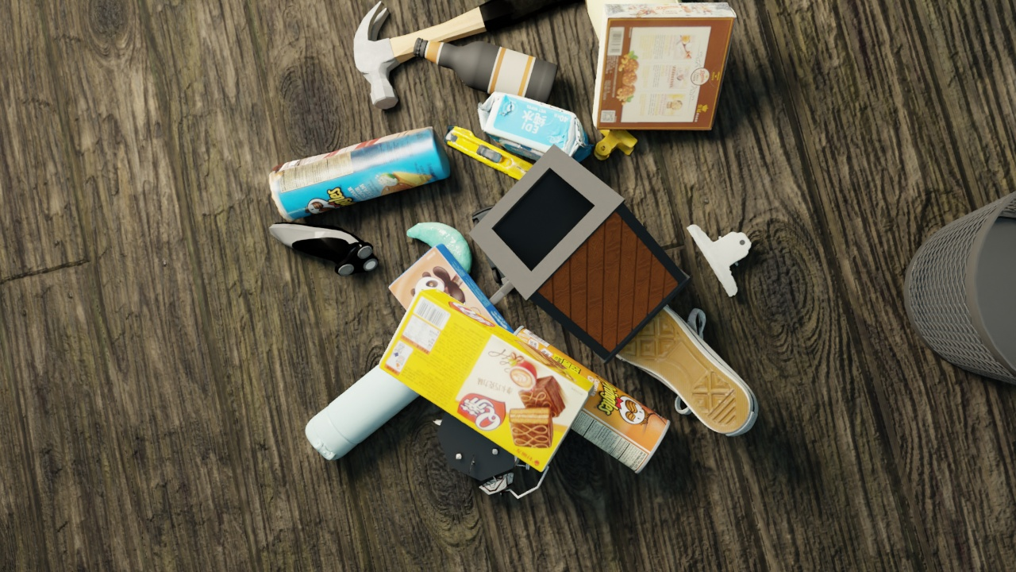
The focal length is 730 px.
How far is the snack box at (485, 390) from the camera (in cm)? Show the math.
Edges: (400, 322), (569, 428)
Real size parallel to the image plane ≈ 23.4 cm
Size in pixels = √((569 − 400)² + (428 − 322)²) = 199 px
Depth = focal length × real size / size in pixels = 730 × 23.4 / 199 = 85.8 cm
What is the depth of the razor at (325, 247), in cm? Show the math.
Edges: (282, 223), (371, 271)
Real size parallel to the image plane ≈ 13.7 cm
Size in pixels = √((371 − 282)² + (271 − 223)²) = 101 px
Depth = focal length × real size / size in pixels = 730 × 13.7 / 101 = 99.0 cm
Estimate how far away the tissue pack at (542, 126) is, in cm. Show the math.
Edges: (477, 111), (592, 149)
Real size parallel to the image plane ≈ 15.1 cm
Size in pixels = √((592 − 477)² + (149 − 111)²) = 121 px
Depth = focal length × real size / size in pixels = 730 × 15.1 / 121 = 91.1 cm
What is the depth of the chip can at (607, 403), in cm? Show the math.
Edges: (514, 332), (667, 431)
Real size parallel to the image plane ≈ 22.5 cm
Size in pixels = √((667 − 514)² + (431 − 332)²) = 182 px
Depth = focal length × real size / size in pixels = 730 × 22.5 / 182 = 90.2 cm
